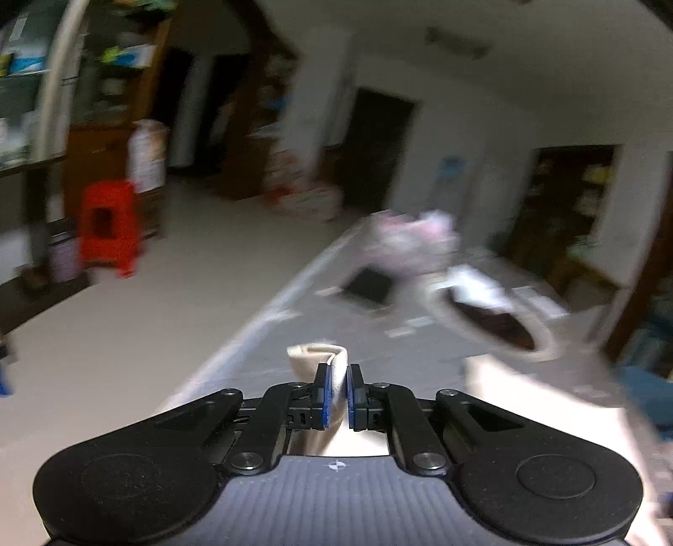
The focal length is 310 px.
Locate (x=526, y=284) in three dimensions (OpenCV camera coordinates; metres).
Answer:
(0.629, -0.038, 0.914)

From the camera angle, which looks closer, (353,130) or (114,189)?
(114,189)

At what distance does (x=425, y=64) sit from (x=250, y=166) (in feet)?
9.966

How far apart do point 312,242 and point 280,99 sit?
2.308 meters

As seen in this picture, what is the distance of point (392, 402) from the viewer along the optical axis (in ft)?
0.317

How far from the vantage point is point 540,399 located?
33.0 centimetres

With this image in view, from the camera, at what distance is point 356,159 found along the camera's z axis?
460.0 cm

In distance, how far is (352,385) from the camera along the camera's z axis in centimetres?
12.0

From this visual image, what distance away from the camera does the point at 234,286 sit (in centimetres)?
177.4

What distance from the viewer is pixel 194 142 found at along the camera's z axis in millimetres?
3906

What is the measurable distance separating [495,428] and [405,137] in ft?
16.594

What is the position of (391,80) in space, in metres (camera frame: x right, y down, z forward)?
(0.827, -3.367, 3.988)

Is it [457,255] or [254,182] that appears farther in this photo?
[254,182]

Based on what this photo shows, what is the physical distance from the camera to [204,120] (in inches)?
148.75

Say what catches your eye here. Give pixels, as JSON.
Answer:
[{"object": "sleeve", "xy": [311, 357]}]

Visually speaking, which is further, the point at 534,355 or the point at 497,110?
the point at 497,110

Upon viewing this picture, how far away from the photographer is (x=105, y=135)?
1.322 meters

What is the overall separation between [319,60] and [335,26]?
59.8 cm
